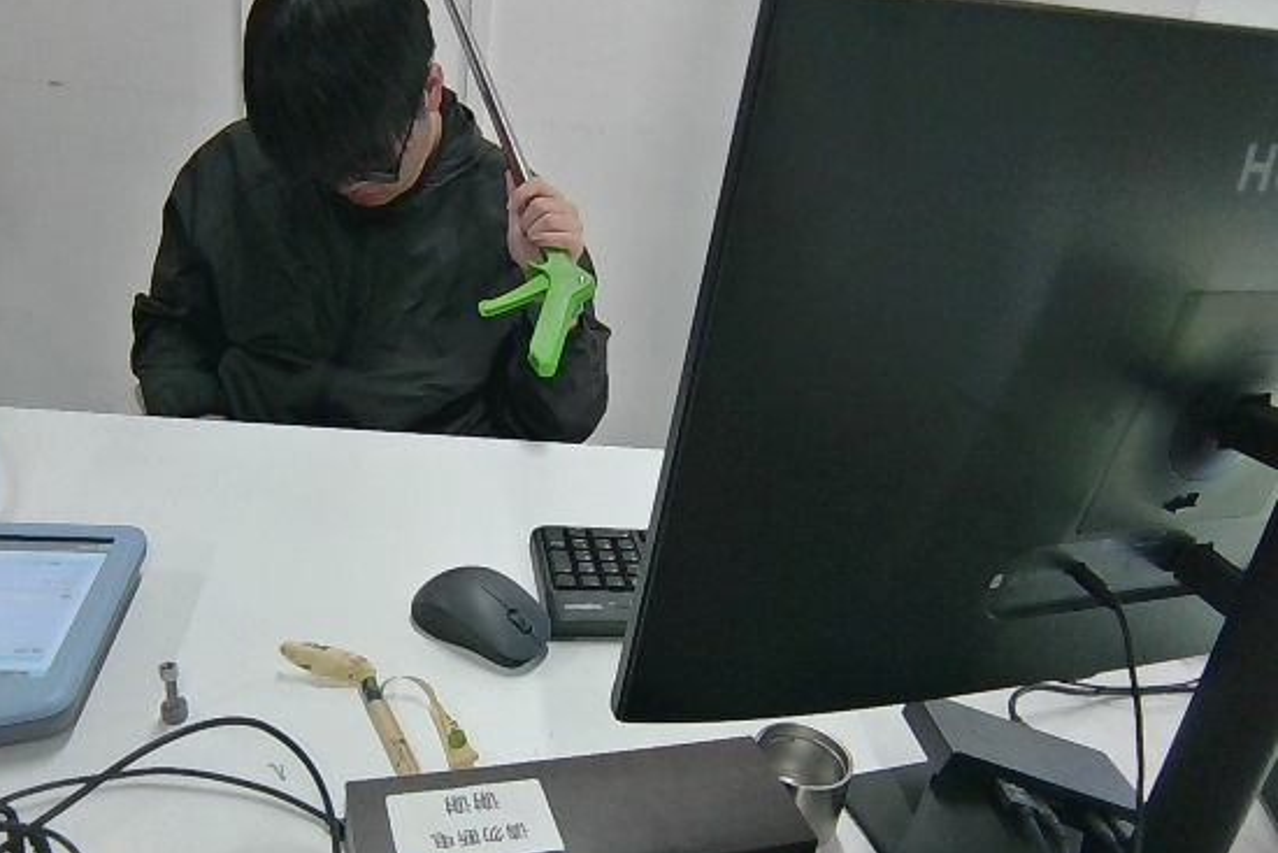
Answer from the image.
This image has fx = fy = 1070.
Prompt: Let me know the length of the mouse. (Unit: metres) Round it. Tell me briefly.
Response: About 0.10 meters.

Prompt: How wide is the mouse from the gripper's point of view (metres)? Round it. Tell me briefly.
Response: Close to 0.06 meters.

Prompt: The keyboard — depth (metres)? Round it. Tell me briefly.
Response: About 0.84 meters from the camera.

